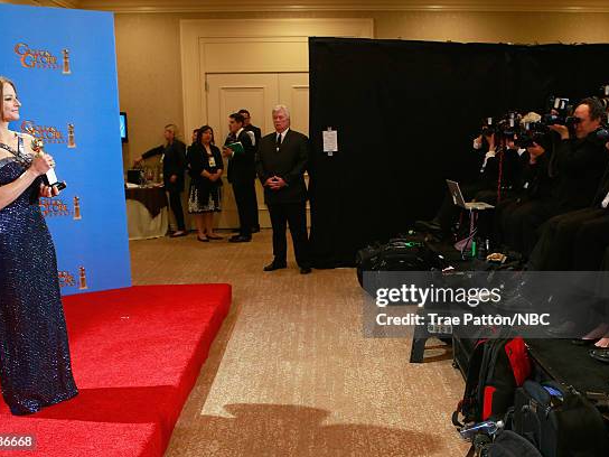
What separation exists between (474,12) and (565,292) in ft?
19.1

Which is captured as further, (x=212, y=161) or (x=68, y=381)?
(x=212, y=161)

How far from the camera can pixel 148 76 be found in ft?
27.5

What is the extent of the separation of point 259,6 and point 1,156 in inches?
243

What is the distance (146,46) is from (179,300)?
15.9ft

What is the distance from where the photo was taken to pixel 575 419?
194 cm

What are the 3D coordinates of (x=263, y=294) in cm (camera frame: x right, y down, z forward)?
(-32, 52, 518)

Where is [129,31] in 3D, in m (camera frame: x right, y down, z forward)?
(-2.23, -2.50, 8.29)

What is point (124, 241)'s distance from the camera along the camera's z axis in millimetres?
4985

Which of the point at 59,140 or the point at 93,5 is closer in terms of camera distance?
the point at 59,140

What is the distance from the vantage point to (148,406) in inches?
111

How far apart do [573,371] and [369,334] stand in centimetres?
165

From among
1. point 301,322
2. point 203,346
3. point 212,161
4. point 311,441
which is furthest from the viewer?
point 212,161

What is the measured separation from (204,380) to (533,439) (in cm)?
188

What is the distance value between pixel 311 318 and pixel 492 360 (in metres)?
1.94

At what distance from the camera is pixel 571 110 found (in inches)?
169

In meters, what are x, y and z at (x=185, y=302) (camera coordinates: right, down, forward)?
(-0.82, 0.51, 4.51)

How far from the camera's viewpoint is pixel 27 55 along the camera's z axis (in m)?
4.48

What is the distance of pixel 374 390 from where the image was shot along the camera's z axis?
3281 millimetres

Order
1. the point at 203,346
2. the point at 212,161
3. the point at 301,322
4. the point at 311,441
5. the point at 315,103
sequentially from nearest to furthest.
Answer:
the point at 311,441, the point at 203,346, the point at 301,322, the point at 315,103, the point at 212,161

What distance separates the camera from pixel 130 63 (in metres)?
8.37

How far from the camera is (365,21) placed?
828cm
